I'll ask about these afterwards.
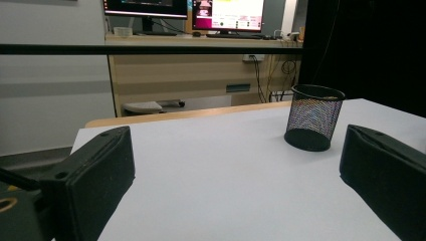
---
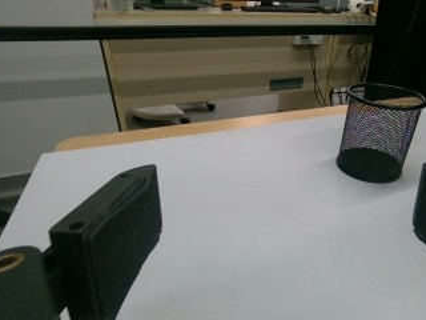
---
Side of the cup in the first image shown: right.
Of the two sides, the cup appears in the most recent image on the right.
